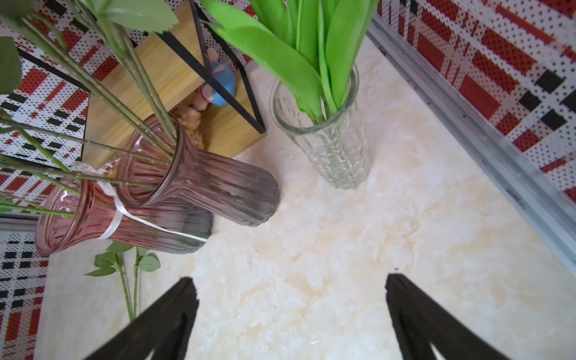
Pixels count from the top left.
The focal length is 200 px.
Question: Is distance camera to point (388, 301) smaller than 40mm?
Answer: No

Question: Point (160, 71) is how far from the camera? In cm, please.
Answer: 32.6

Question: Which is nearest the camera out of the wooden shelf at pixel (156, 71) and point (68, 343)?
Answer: wooden shelf at pixel (156, 71)

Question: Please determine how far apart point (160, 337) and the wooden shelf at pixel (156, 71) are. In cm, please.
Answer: 38.2

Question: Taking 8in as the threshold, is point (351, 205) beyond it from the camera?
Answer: Yes

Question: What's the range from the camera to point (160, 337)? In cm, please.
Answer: 7.2

